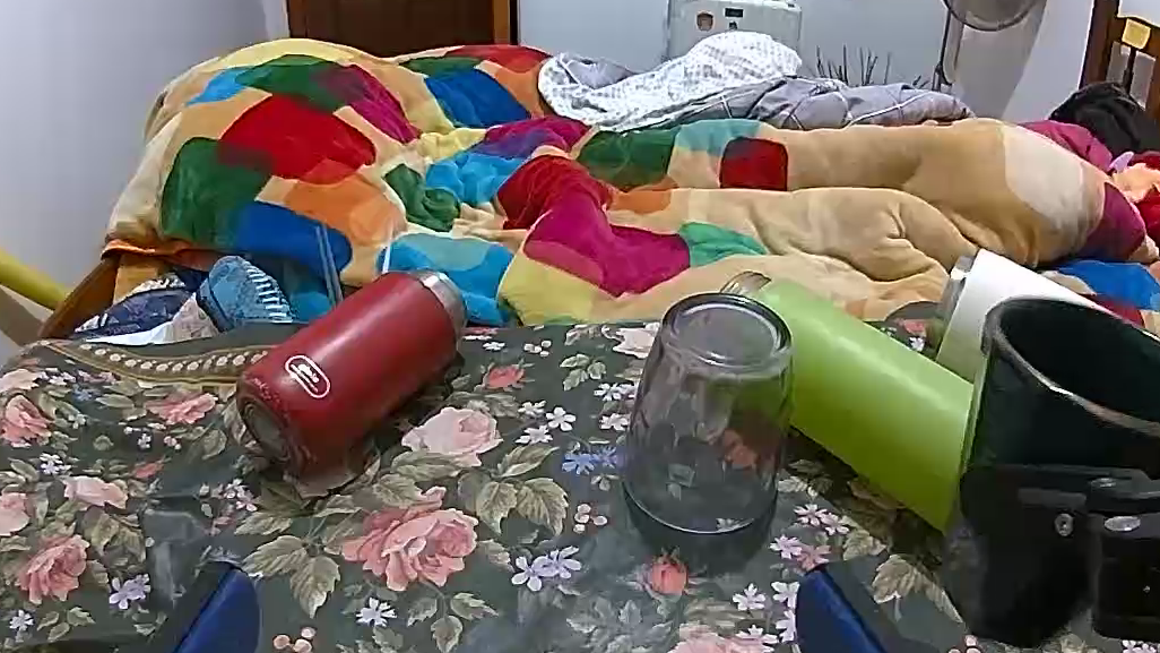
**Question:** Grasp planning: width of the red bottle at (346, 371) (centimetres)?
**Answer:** 5.8 centimetres

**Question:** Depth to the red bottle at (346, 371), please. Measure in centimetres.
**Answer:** 31.3 centimetres

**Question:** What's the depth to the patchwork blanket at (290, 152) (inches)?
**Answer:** 26.9 inches

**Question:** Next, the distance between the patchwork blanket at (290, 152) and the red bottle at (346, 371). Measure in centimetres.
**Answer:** 47.2 centimetres

